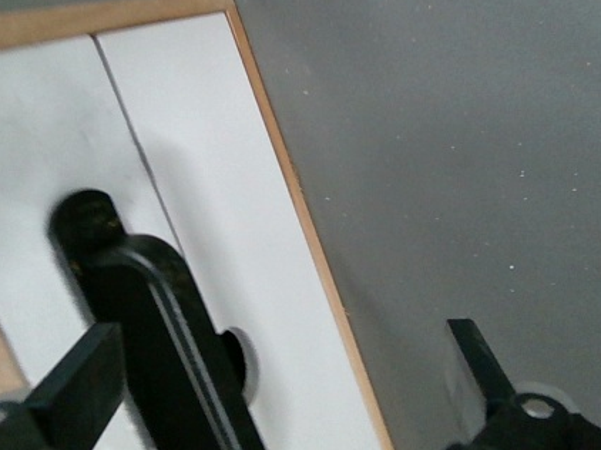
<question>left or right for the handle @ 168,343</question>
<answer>left</answer>
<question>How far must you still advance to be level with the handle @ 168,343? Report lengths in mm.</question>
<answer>21 mm</answer>
